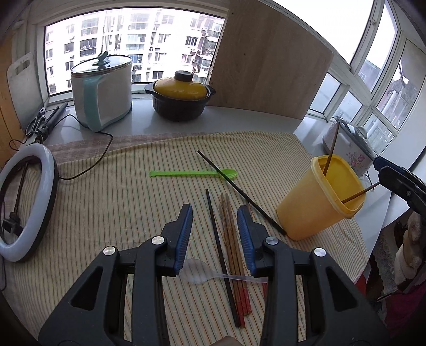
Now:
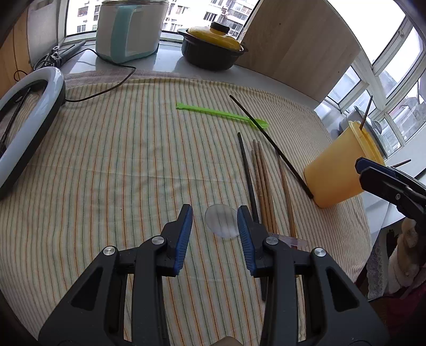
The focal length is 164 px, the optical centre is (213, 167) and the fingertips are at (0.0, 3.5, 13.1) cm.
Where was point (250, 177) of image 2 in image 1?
[217, 230]
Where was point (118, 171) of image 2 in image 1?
[111, 240]
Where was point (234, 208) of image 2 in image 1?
[203, 260]
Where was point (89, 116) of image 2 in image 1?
[81, 192]
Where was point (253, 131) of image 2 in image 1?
[221, 183]
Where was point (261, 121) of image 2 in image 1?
[230, 170]
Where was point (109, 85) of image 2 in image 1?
[92, 161]
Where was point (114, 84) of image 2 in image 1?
[96, 159]
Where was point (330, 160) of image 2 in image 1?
[300, 196]
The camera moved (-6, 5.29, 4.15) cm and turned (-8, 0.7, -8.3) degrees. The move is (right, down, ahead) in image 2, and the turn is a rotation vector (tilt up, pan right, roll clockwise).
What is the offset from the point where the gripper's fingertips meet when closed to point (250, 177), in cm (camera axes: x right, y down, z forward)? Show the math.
Match in image 1: (217, 230)
Lens distortion: small
Without the rotation = (217, 230) rotated by (8, -0.7, 8.3) degrees = (208, 205)
Shift in x = 208 - 250 = -42 px
Pixels from centre = 208 - 213 = -5 px
Depth = (focal length × move right - pixels from centre × move ahead) / shift = (164 × (-6) - (-5) × 4.15) / (-42) = (-984 - (-20.75)) / (-42) = -963.25 / (-42) = 22.9 cm
Right of the camera = (x - centre x) × depth / focal length = (250 - 213) × 22.9 / 164 = 5.2 cm
Down from the camera = (y - centre y) × depth / focal length = (177 - 167) × 22.9 / 164 = 1.4 cm
Offset = (right, down, depth) - fingertips = (5.2, 1.4, 22.9) - (0.0, 3.5, 13.1) = (5.2, -2.1, 9.8) cm
Between the fingers? no
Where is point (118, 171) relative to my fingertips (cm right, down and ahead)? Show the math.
Match in image 1: (111, 240)
Lens distortion: too large to triangulate
Depth ≈ 16.1 cm
Right of the camera ≈ -10.5 cm
Down from the camera ≈ 0.4 cm
Offset = (right, down, depth) - fingertips = (-10.5, 0.4, 16.1) - (0.0, 3.5, 13.1) = (-10.5, -3.1, 3.0) cm
Between the fingers? no
